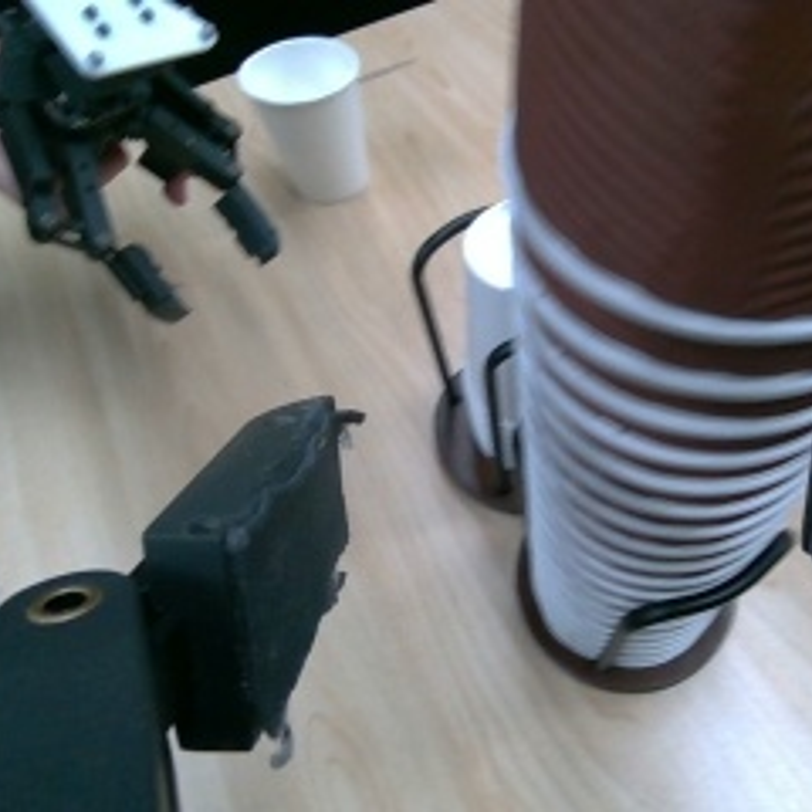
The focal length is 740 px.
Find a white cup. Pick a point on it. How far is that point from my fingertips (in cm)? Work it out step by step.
Where the fingertips would meet: at (574, 448), depth ≈ 11.2 cm
White cup: at (299, 76), depth ≈ 50.8 cm
Ahead = object depth − fingertip depth = 50.8 − 11.2 = 39.6 cm
Right of the fingertips ≈ -15.9 cm
Down from the fingertips ≈ -23.5 cm
Straight-line distance = √(ahead² + right² + down²) = √(39.6² + (-15.9)² + (-23.5)²) = 48.7 cm
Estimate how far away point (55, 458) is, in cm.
43.0
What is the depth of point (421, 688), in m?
0.348
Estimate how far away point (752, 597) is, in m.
0.363
